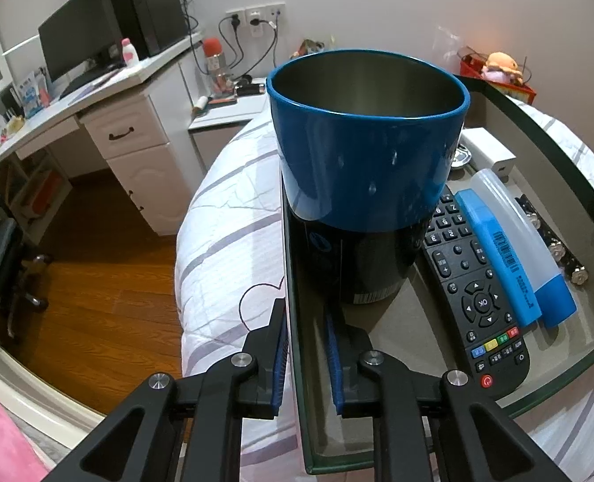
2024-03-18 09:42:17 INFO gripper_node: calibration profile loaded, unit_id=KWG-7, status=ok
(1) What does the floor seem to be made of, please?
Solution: Wood or wood-look boards
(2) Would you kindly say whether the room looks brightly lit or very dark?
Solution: Brightly lit
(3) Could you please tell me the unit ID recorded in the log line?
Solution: KWG-7
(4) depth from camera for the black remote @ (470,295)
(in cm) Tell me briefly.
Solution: That's 12.6 centimeters.
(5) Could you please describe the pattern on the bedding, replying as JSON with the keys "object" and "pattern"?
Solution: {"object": "bedding", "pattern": "grey stripes and a heart outline on white"}
